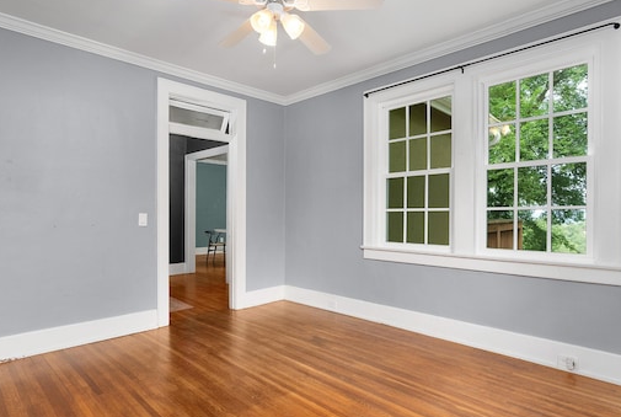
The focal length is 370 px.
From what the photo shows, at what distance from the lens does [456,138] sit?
3.52 m

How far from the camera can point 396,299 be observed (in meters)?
3.95

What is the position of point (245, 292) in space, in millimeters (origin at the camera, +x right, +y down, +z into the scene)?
(-844, 1089, 4779)

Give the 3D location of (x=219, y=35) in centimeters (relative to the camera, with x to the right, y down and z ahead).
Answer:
(-82, -157, 340)

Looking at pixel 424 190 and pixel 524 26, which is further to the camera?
pixel 424 190

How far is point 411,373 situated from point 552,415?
3.00 feet

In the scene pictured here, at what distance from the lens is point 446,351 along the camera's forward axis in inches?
127

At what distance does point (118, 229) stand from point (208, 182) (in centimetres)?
642

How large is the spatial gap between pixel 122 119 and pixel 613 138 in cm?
427

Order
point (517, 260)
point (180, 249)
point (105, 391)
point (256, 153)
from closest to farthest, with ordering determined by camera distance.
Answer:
point (105, 391), point (517, 260), point (256, 153), point (180, 249)

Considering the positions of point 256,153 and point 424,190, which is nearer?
point 424,190

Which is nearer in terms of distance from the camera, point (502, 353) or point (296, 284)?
point (502, 353)

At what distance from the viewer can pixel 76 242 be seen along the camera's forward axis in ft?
11.5

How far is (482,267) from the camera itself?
10.8 feet

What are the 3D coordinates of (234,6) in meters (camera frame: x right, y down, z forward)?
(-0.60, -1.58, 2.94)

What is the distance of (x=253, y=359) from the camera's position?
307cm

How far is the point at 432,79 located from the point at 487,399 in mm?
2874

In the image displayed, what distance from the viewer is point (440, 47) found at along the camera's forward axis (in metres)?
3.61

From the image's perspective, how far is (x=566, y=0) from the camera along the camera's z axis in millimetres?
2835

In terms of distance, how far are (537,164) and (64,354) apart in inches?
172

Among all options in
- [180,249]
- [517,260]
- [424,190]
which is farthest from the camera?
[180,249]

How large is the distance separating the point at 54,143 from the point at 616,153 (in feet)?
15.1

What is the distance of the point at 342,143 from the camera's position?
4.58 m
